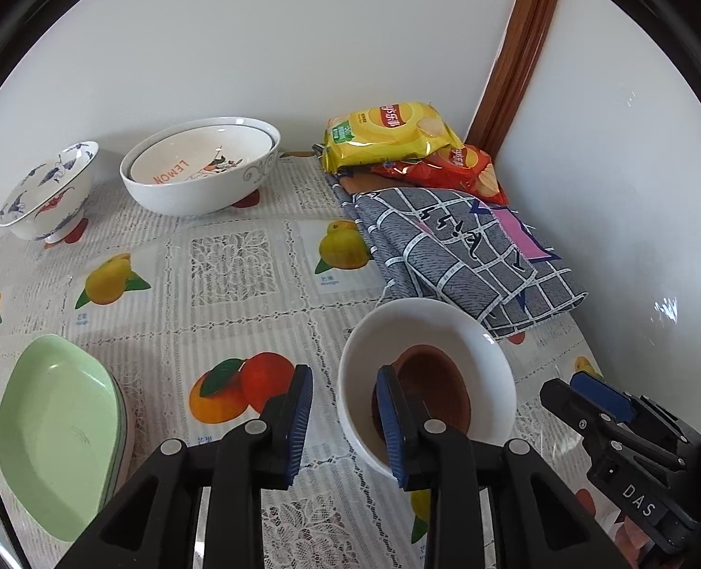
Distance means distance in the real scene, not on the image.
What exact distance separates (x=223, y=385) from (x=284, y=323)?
0.071 m

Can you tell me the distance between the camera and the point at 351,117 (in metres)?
0.353

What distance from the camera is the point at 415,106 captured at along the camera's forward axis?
13.23 inches

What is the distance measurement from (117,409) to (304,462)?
0.415ft

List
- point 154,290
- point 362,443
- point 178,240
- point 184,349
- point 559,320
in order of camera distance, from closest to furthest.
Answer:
point 362,443
point 184,349
point 154,290
point 178,240
point 559,320

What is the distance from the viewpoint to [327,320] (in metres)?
0.235

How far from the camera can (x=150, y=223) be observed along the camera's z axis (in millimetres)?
264

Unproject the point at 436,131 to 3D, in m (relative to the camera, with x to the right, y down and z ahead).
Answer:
(0.112, -0.201, 0.321)

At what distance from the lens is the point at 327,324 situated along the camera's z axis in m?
0.232

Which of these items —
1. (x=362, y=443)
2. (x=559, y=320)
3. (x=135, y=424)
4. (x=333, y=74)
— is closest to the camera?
(x=362, y=443)

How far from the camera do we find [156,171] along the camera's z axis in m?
0.285

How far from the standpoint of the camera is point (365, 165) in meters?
0.381

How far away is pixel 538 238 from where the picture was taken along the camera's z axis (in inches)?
13.06

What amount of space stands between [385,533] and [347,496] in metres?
0.041

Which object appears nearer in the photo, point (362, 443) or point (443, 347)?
point (362, 443)

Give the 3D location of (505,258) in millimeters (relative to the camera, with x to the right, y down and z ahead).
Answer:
(184, -33, 300)

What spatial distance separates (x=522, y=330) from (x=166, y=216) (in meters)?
0.424

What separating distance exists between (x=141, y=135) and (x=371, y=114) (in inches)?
13.71

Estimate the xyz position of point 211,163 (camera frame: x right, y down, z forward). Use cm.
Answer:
(-19.0, -17.0, 33.5)

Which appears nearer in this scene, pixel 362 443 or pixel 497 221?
pixel 362 443

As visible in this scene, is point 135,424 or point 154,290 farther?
point 154,290

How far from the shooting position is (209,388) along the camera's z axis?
177 mm
